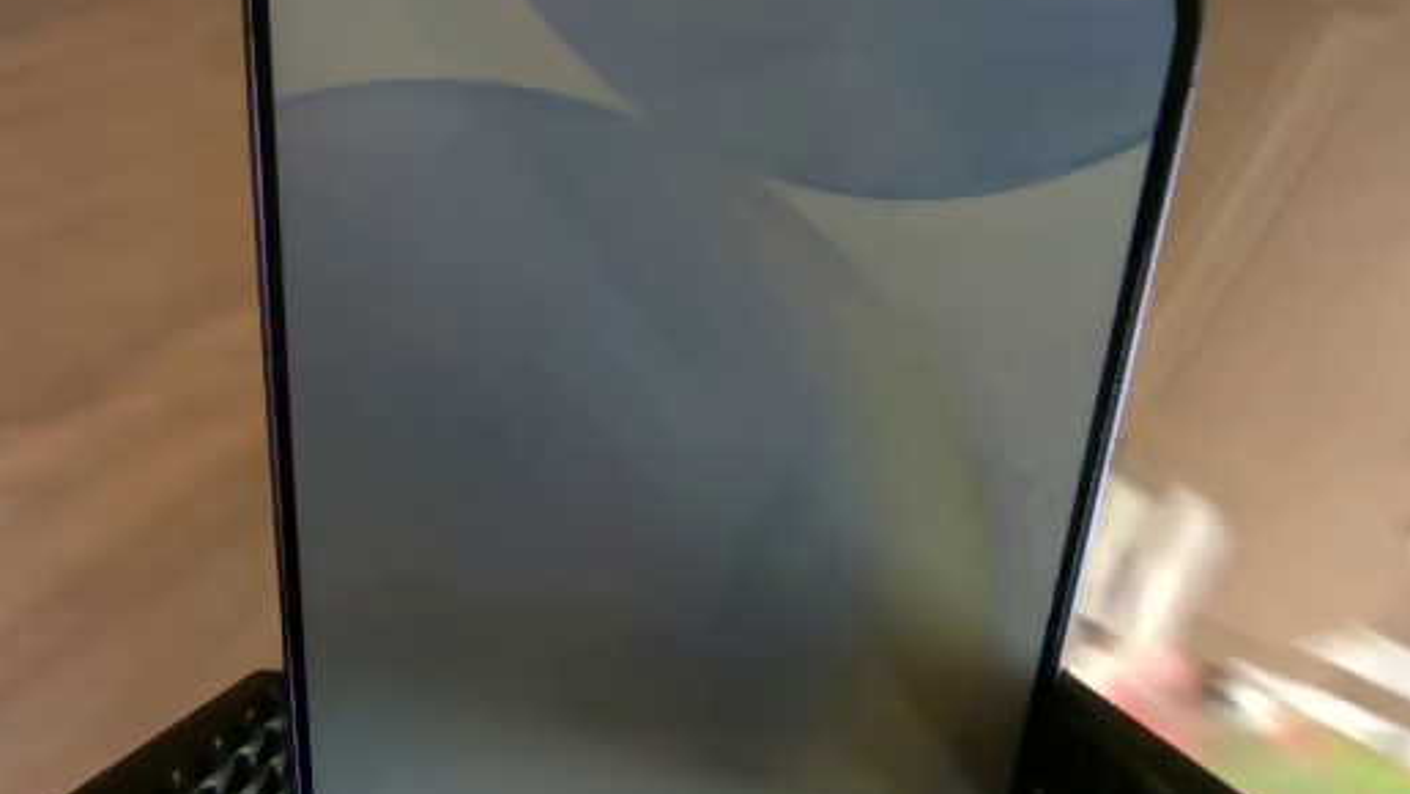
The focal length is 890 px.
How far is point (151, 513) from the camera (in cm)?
27.4
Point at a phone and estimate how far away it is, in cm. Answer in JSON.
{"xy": [715, 173], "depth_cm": 7.3}
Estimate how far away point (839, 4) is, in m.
0.07
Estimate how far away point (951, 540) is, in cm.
8.0
